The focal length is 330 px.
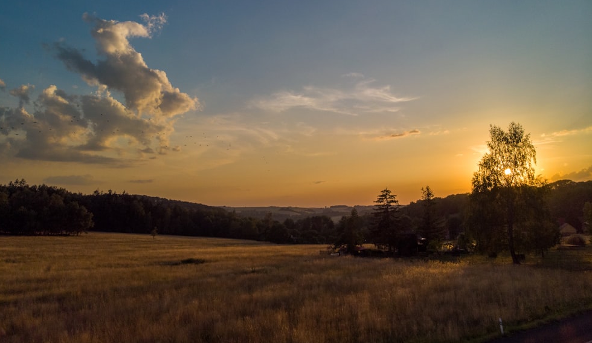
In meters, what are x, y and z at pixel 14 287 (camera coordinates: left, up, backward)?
(17.27, -7.10, -20.51)

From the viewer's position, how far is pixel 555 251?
50.4m

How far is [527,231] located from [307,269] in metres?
26.8

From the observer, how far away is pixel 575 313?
13164mm

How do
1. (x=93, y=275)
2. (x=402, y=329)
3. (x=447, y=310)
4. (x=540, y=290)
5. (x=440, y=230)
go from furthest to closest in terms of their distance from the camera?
(x=440, y=230) > (x=93, y=275) > (x=540, y=290) > (x=447, y=310) > (x=402, y=329)

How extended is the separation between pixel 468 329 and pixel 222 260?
108 feet

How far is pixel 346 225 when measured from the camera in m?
58.8

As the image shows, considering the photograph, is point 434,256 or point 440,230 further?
point 440,230

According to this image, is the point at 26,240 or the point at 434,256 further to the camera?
the point at 26,240

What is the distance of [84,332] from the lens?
11340 millimetres

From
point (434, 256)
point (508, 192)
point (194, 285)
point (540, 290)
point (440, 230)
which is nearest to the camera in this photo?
point (540, 290)

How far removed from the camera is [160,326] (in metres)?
11.6

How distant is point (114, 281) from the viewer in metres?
22.9

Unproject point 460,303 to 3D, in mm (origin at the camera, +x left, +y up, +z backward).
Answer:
(-7403, -5959, -14976)

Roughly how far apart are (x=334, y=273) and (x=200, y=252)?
30.7m

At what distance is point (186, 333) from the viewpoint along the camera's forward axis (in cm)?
1108

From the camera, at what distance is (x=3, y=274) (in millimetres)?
24816

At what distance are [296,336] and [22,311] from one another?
41.4 feet

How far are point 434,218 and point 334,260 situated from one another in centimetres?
3343

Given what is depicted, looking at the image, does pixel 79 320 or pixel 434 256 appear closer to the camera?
pixel 79 320

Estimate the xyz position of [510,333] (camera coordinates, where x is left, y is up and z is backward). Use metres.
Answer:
(-6.97, -5.26, -10.84)

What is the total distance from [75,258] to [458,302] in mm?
40899

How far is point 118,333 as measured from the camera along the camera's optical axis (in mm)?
11354
